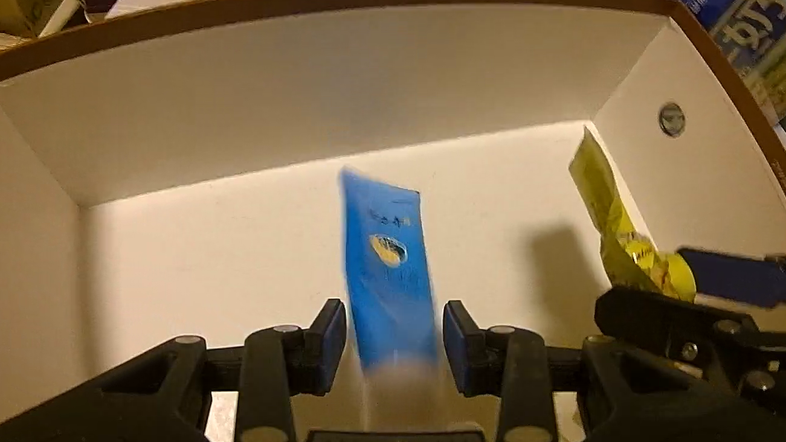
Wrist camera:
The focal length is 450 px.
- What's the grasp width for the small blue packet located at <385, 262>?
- about 4.0 cm
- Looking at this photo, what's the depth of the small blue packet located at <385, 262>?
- about 21.5 cm
